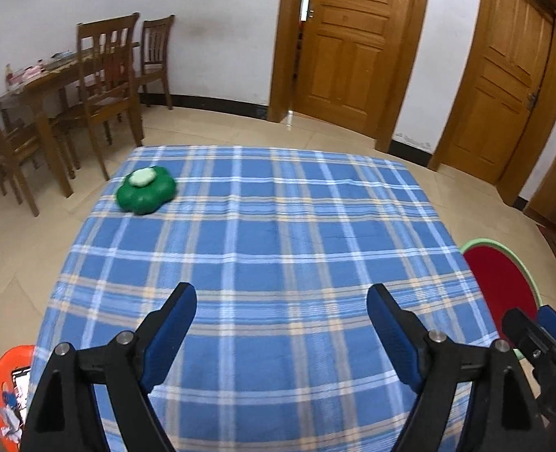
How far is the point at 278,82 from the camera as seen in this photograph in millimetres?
1679

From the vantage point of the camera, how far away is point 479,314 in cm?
23.5

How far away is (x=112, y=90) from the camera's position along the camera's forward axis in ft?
3.293

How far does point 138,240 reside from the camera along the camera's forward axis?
28.2cm

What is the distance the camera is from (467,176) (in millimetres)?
1734

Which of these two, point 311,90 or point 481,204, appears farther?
point 311,90

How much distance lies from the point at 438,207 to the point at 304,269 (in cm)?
145.5

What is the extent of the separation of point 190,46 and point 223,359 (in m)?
2.284

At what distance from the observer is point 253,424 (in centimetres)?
15.8

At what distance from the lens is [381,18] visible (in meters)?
1.235

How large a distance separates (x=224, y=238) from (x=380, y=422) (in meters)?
0.266

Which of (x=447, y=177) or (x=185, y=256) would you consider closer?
(x=185, y=256)

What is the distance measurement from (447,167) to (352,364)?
2.186 metres

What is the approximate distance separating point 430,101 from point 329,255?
171.2 cm

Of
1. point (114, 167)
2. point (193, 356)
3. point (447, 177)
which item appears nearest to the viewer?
point (193, 356)

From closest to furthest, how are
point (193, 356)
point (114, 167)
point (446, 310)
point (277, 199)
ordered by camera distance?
1. point (193, 356)
2. point (446, 310)
3. point (277, 199)
4. point (114, 167)

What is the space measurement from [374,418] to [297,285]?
163 mm

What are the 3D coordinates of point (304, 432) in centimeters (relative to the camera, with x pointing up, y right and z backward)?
(-17.4, 2.1, -15.6)

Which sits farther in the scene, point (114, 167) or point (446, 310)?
point (114, 167)

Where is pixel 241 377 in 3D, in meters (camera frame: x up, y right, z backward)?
(-0.134, -0.033, -0.189)

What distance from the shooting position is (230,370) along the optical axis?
193mm

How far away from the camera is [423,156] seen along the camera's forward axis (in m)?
1.639

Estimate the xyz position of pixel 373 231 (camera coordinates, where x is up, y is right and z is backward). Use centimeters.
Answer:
(-0.8, 13.2, -33.0)
